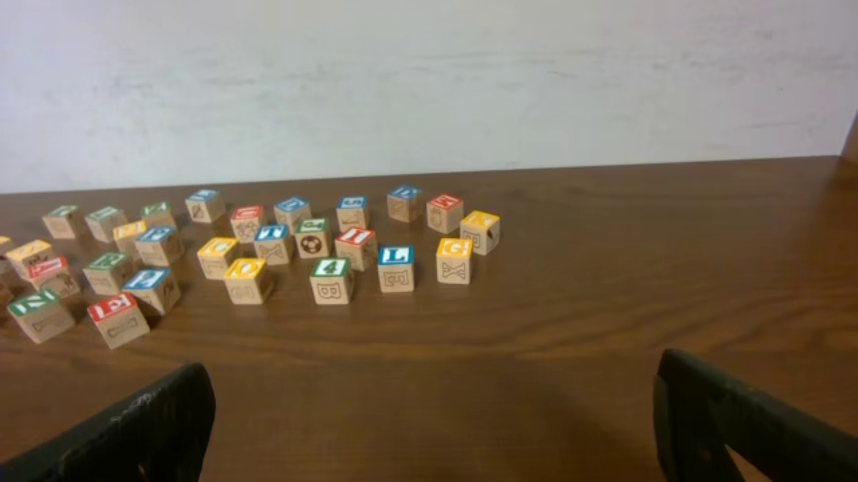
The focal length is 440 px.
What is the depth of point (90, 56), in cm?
55.1
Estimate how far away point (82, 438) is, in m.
0.066
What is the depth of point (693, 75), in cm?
55.5
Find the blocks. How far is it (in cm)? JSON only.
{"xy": [331, 273], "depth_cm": 37.4}
